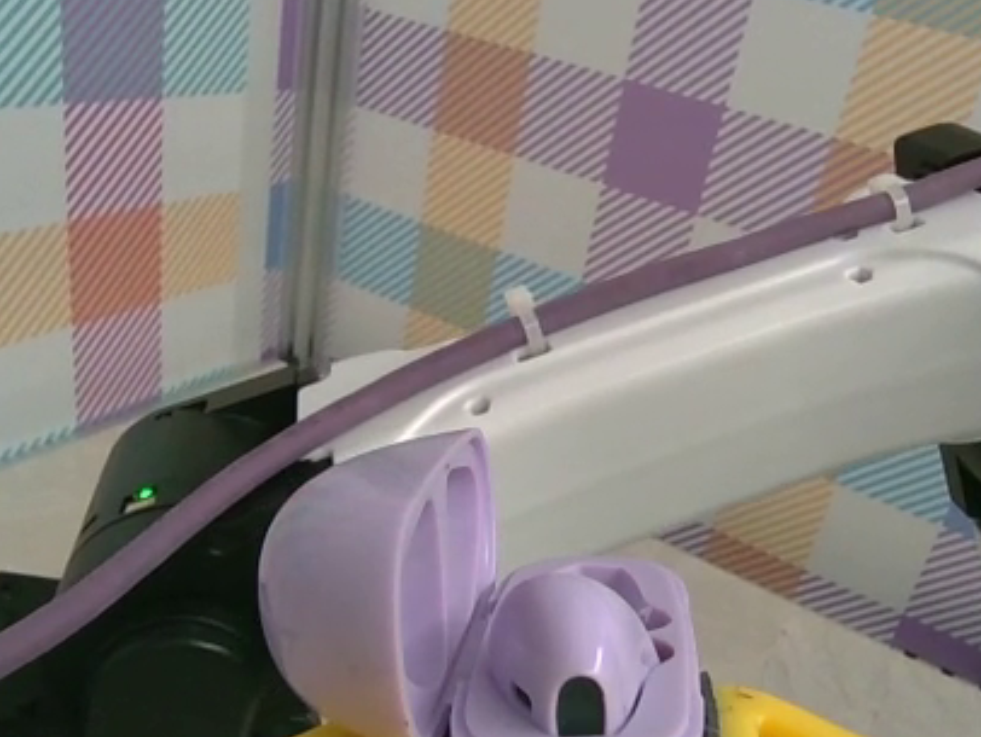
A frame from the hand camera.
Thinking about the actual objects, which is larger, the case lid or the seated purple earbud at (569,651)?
the case lid
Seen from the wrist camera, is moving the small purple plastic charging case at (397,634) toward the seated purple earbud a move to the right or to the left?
right
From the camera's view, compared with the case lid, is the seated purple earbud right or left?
right
